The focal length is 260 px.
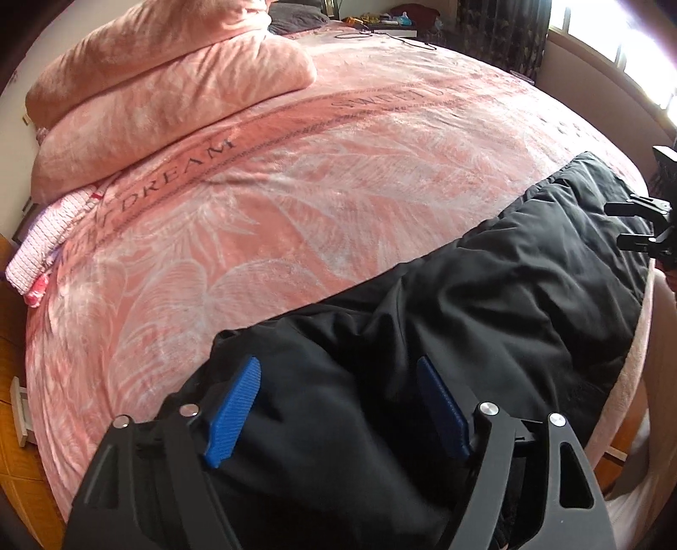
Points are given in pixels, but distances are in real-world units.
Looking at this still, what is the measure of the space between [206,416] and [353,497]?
0.085 meters

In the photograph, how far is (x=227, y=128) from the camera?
0.346 metres

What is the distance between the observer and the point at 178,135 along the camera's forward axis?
34.1cm

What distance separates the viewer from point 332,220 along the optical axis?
0.235 meters

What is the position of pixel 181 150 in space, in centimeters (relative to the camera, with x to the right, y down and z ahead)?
(-26.5, -23.2, 33.5)

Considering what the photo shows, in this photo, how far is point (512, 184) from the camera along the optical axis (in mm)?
253

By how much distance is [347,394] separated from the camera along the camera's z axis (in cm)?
13.5

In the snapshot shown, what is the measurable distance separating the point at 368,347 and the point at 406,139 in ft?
0.913

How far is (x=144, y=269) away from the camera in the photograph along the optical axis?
0.228 meters

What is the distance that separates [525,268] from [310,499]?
0.650 ft

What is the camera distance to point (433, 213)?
0.764 feet

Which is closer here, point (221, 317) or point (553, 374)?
point (553, 374)

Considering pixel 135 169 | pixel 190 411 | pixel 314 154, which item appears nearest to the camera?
pixel 190 411

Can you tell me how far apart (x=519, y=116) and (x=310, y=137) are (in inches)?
17.96

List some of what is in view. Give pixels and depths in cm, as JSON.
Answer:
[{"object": "bed", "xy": [296, 190], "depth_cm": 25.9}, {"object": "black pants", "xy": [466, 296], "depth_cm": 15.6}]

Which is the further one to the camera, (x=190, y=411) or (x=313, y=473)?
(x=313, y=473)

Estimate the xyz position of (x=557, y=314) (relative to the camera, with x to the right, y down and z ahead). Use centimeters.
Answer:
(15.9, 1.9, 13.7)

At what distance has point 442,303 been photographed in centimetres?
15.5
